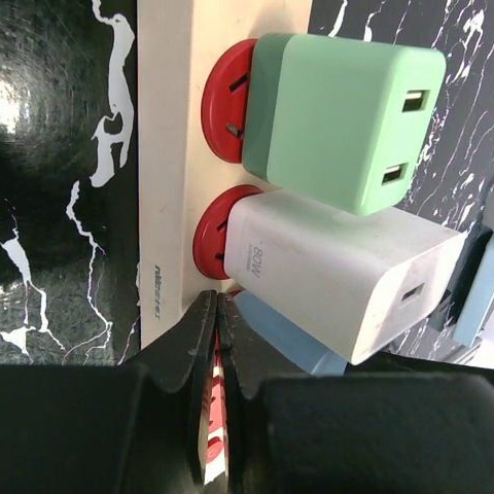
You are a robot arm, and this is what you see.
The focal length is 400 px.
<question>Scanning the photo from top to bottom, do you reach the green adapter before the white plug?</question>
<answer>yes</answer>
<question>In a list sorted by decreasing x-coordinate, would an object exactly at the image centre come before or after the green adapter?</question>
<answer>after</answer>
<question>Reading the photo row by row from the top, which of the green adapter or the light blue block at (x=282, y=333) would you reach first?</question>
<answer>the green adapter</answer>
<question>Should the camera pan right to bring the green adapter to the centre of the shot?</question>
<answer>yes</answer>
